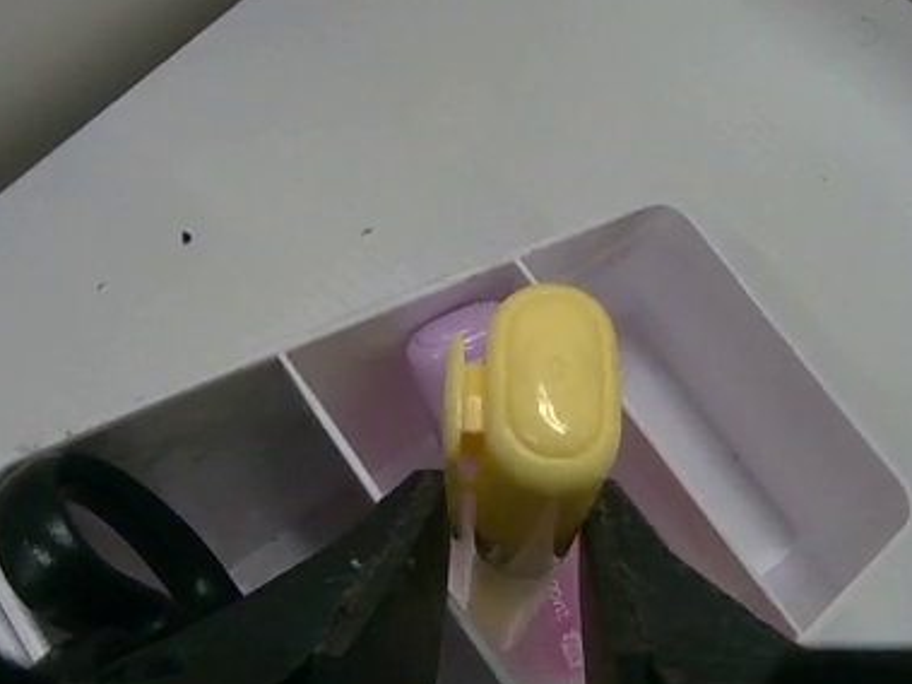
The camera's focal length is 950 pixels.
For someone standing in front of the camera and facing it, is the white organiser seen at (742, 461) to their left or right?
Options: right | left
left
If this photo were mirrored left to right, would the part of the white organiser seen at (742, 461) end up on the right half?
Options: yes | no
no
